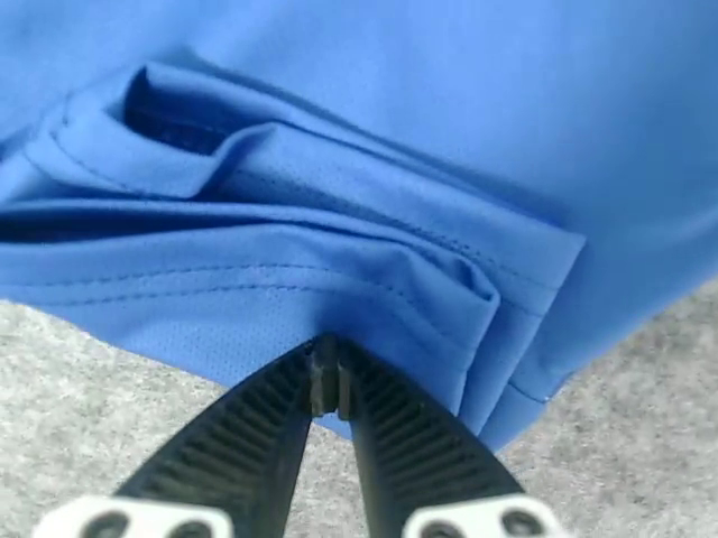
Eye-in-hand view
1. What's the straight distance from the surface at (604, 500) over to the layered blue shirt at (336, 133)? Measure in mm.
About 132 mm
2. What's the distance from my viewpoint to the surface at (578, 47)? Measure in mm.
About 96 mm
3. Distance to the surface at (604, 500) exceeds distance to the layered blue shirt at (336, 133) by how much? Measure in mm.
About 49 mm
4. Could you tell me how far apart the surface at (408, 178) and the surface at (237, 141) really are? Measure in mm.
About 35 mm
